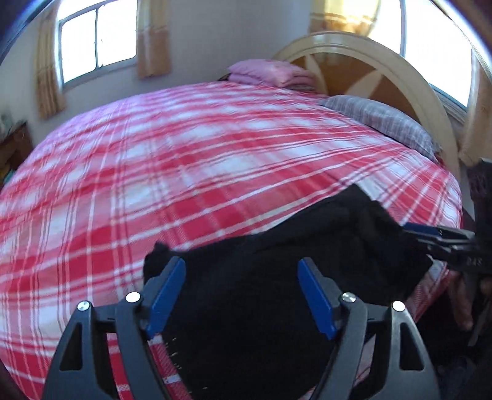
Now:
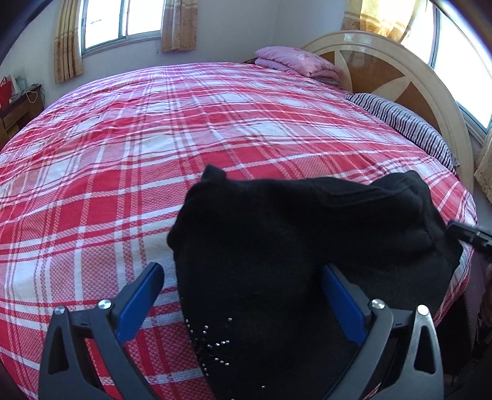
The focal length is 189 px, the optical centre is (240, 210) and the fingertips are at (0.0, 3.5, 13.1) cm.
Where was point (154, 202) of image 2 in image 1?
[140, 251]
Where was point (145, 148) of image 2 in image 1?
[128, 201]
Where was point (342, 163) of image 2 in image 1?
[302, 188]
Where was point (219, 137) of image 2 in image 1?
[188, 182]
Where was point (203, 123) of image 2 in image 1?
[175, 167]
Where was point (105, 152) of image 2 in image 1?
[96, 207]
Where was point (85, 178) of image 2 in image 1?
[83, 234]
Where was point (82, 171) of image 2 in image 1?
[80, 227]
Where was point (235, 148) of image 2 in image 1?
[201, 193]
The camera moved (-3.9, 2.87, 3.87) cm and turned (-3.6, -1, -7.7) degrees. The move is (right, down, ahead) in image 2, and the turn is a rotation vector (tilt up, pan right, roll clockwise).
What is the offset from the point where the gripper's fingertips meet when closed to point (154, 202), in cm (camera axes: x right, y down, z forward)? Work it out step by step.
Match in image 1: (140, 251)
Lens distortion: too large to triangulate
Depth by eye ≈ 15.9 cm
Right of the camera ≈ -7.8 cm
Down from the camera ≈ -0.7 cm
Offset = (right, down, depth) - fingertips = (-7.8, -0.7, 15.9) - (0.0, 3.5, 13.1) = (-7.8, -4.2, 2.8) cm
Between the fingers? no
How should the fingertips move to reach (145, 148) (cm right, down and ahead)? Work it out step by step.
Match in image 1: (128, 201)
Lens distortion: too large to triangulate
Depth by eye ≈ 21.1 cm
Right of the camera ≈ -12.2 cm
Down from the camera ≈ -7.9 cm
Offset = (right, down, depth) - fingertips = (-12.2, -7.9, 21.1) - (0.0, 3.5, 13.1) = (-12.2, -11.4, 8.0) cm
Between the fingers? no
